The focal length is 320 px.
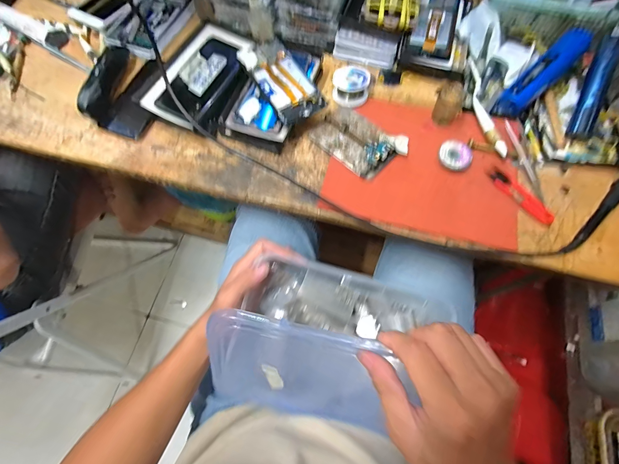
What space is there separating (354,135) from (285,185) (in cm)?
12.4

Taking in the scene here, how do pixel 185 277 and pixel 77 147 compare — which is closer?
pixel 77 147

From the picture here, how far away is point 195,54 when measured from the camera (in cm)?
47.5

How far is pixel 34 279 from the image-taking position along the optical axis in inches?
23.16

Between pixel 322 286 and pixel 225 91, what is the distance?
311 mm

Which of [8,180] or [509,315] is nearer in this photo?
[8,180]

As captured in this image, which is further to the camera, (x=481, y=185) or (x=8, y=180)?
(x=8, y=180)

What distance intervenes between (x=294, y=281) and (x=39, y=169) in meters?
0.509

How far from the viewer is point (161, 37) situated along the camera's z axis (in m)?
0.525

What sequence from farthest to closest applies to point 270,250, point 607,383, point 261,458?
point 607,383 > point 270,250 > point 261,458

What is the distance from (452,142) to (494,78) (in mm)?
150

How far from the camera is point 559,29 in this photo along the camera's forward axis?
47.8cm

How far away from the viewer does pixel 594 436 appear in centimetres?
43.7

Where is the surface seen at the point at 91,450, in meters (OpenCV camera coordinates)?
(-0.233, 0.233, 0.339)

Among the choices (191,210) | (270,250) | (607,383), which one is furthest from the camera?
(191,210)

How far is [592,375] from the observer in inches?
18.99

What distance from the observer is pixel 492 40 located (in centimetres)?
49.6

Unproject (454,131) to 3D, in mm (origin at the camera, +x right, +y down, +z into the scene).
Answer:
(209, -145, 457)

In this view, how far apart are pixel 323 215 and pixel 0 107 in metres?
0.526

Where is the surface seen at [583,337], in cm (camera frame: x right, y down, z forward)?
(43.7, 16.8, 50.6)

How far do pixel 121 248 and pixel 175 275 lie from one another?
0.643 ft

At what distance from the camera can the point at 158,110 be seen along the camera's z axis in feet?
1.498

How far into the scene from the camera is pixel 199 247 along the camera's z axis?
1.127 meters
